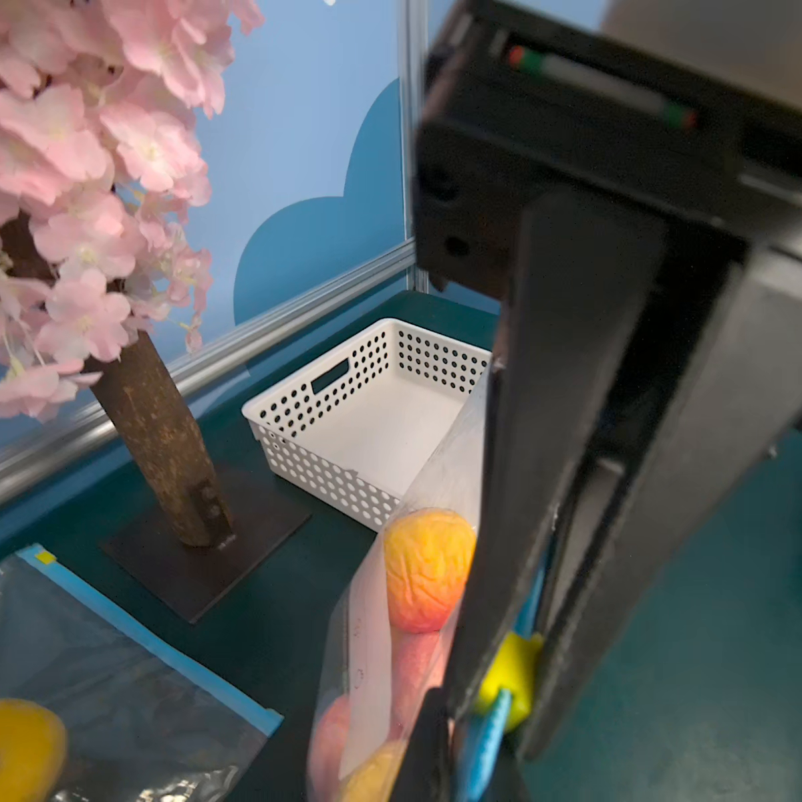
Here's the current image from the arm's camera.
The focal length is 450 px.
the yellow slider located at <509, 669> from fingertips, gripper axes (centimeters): right by 1.0, then up by 1.2, then back by 0.4
